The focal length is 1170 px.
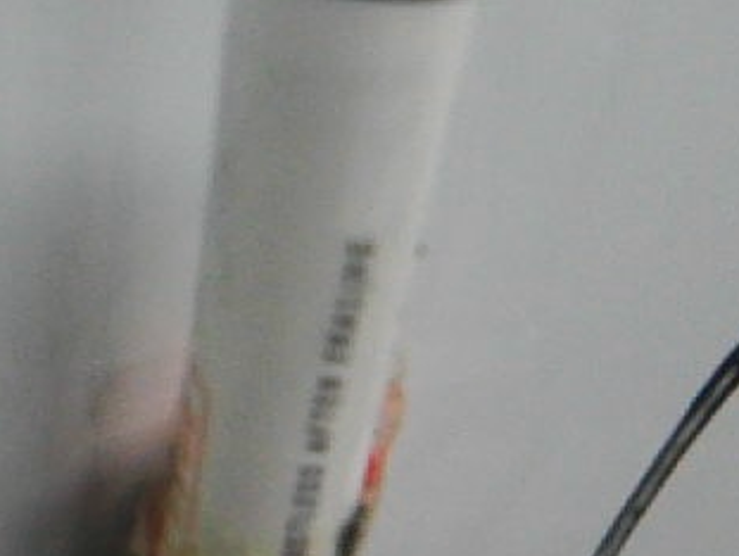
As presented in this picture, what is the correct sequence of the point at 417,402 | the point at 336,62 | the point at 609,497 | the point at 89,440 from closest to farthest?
the point at 336,62 → the point at 89,440 → the point at 417,402 → the point at 609,497

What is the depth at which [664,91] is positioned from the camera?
131 mm

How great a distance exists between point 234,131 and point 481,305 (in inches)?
2.37

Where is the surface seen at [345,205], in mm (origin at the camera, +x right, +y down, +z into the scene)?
(-2, -5, 82)

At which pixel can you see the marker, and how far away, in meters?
(314,357), 0.087 meters

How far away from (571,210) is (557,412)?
1.27 inches

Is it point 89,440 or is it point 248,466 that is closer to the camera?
point 248,466

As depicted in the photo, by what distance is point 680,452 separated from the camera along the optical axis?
0.17 metres

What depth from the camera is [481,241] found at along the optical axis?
12.9cm

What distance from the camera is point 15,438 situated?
109 millimetres

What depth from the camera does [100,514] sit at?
0.398 feet

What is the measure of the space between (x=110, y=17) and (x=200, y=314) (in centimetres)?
2.4

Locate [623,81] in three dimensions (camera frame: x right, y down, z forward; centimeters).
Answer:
(2.6, -2.0, 12.7)

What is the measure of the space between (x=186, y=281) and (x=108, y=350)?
0.033 feet

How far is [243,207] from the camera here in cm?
8.2

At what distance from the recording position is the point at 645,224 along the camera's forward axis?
0.464ft

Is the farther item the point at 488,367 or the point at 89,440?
the point at 488,367

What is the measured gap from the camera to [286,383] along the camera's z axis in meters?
0.09
